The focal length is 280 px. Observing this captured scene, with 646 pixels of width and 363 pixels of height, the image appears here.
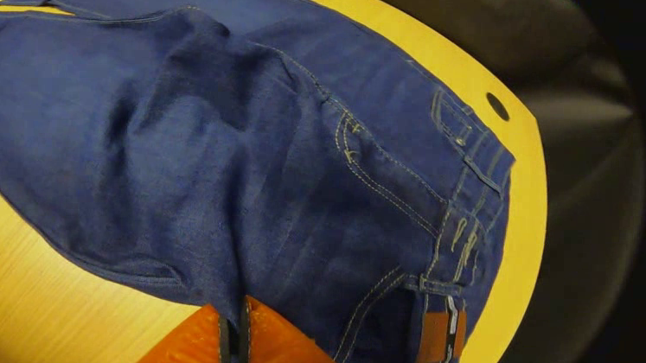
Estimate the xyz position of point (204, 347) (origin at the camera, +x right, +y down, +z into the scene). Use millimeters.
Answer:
(-39, 72, 80)

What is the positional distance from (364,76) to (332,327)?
0.736ft

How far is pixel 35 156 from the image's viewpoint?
0.115 metres

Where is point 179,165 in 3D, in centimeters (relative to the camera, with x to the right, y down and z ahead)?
(-8.6, -1.2, 15.1)

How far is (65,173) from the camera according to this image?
0.401 ft

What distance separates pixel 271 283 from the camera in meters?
0.144

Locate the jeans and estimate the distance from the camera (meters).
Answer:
(163, 156), 0.150 meters

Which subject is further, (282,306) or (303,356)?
(282,306)

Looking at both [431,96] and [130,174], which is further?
[431,96]

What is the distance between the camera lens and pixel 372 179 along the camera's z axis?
192 mm

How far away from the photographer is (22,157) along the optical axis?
0.110 m

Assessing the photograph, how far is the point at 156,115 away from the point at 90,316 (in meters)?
0.161

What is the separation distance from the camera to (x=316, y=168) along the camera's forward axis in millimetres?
181

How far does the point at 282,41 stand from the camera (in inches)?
8.69

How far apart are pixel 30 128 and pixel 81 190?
89 millimetres

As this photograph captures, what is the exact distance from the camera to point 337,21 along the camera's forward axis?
0.262 meters

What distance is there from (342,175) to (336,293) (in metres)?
0.085

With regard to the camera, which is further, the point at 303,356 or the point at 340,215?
the point at 340,215

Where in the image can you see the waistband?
[473,206]
